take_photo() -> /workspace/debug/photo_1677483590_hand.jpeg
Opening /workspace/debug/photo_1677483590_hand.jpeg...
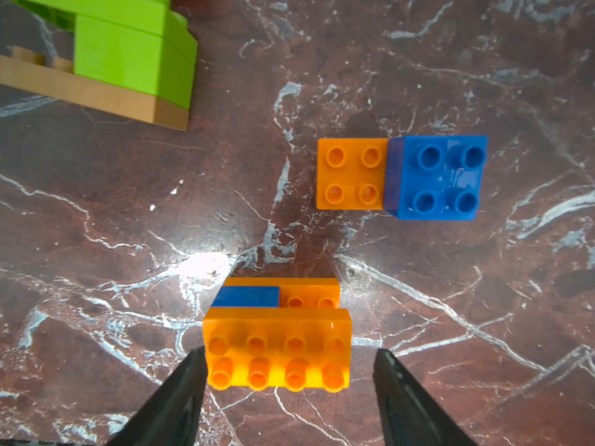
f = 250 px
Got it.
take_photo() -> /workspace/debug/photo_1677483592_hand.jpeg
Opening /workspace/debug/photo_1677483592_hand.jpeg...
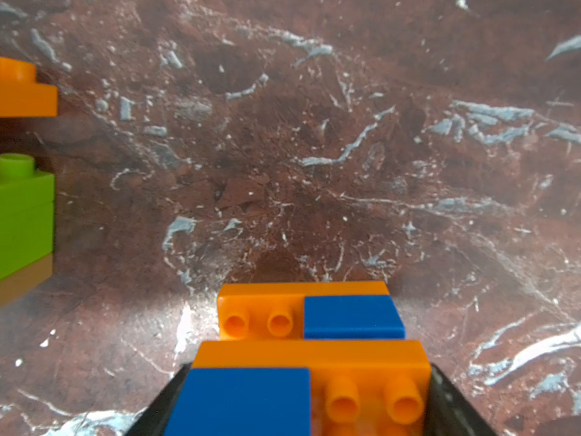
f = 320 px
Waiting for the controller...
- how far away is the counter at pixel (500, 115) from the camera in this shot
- ~10.6 cm
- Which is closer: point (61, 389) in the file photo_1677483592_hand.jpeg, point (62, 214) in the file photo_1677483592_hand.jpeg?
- Point (62, 214) in the file photo_1677483592_hand.jpeg
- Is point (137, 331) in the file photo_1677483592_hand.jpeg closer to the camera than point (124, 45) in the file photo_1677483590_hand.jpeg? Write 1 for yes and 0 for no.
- 0
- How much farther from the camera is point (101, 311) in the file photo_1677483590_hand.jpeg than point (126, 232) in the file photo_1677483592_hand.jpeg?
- 2.2 cm
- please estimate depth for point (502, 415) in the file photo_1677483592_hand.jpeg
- ~14.1 cm
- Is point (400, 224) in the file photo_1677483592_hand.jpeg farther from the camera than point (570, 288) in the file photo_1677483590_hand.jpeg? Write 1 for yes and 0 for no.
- 0
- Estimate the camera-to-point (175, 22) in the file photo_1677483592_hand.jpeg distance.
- ~10.4 cm
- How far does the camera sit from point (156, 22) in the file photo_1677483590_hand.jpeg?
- ~8.7 cm
